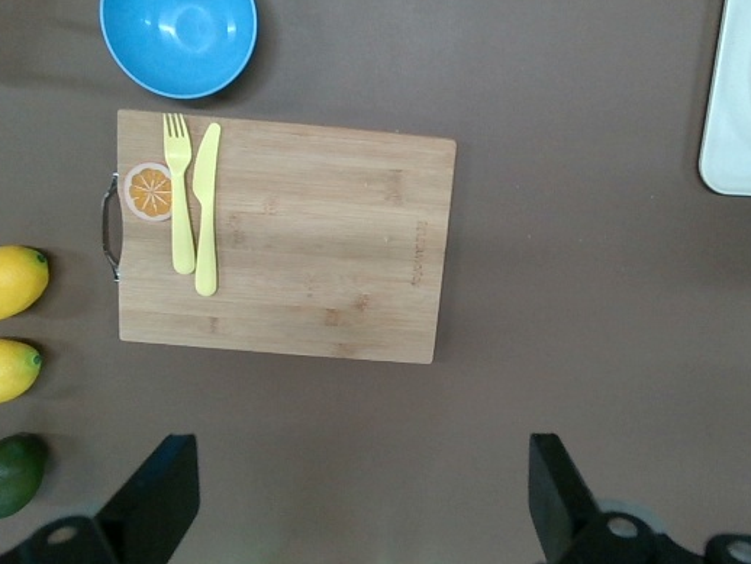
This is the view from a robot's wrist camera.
**To fill a windowsill from end to end, which would you need a smaller number of, the blue bowl near (179, 13) or the orange near (150, 177)?
[A] the orange
[B] the blue bowl**
B

**Which would less easily pass through a narrow gap, the orange near (150, 177) or the blue bowl near (179, 13)?
[A] the orange
[B] the blue bowl**
B

**Suppose a sheet of paper hides the photo's right half. Would most of the orange near (150, 177) be hidden?
[A] yes
[B] no**
B

**If the image were rotated a full 360 degrees, which side would the orange near (150, 177) be on, right or left?
[A] right
[B] left**
B

**If the blue bowl near (179, 13) were pushed directly away from the centre of the photo, which way would it move in the image, right or left?
[A] right
[B] left**
B

